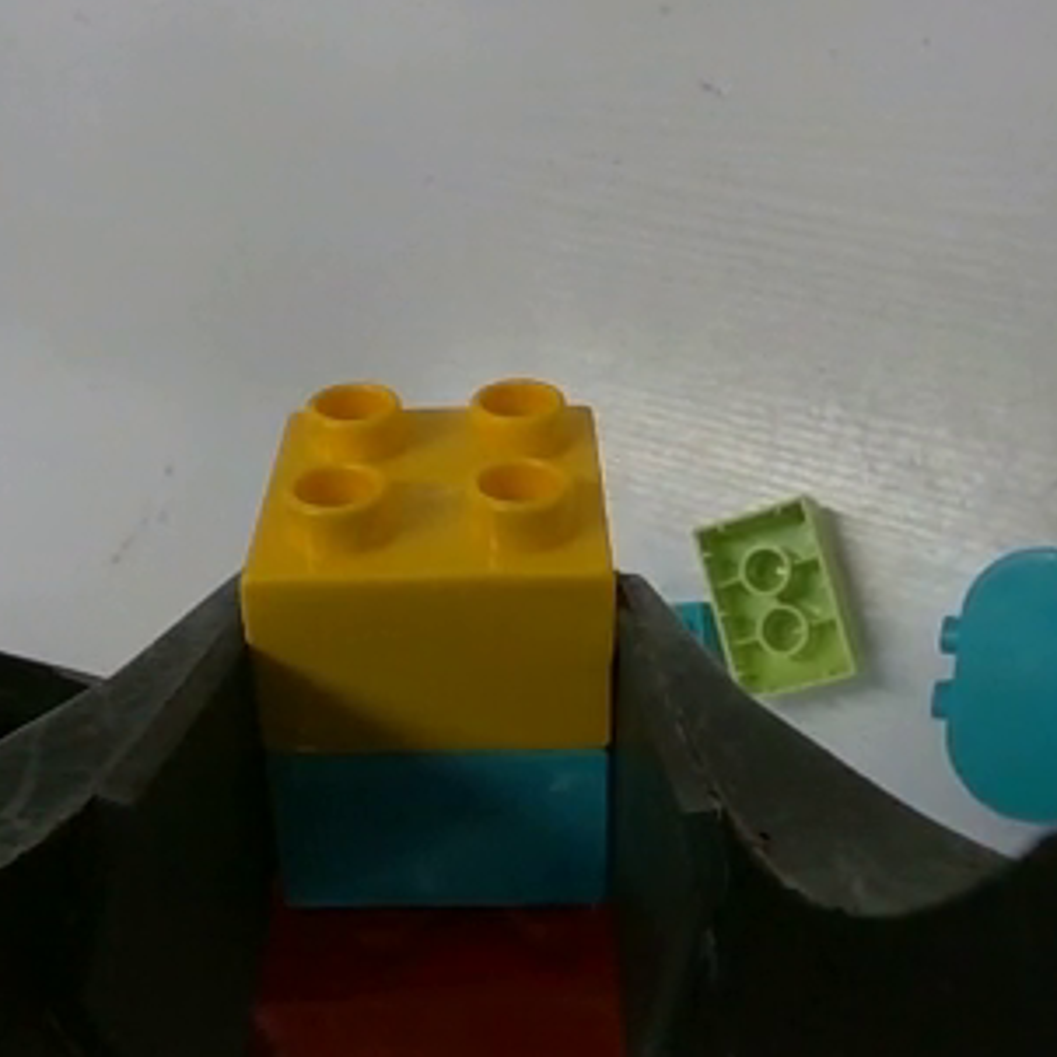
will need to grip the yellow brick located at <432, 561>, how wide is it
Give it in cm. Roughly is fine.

3 cm

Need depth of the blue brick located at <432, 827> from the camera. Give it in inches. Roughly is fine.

5 in

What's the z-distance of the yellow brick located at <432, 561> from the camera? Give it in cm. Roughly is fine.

12 cm

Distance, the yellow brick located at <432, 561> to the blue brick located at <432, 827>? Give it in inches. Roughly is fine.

1 in

